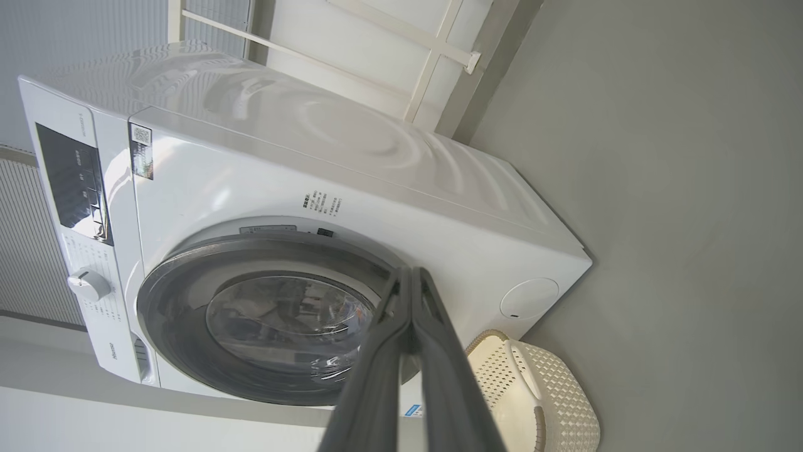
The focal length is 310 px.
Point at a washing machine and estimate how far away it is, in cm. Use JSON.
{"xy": [246, 195], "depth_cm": 36.0}
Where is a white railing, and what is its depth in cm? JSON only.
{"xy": [433, 41], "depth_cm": 95.2}
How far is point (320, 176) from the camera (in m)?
0.361
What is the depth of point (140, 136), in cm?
31.3
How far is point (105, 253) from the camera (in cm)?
39.8
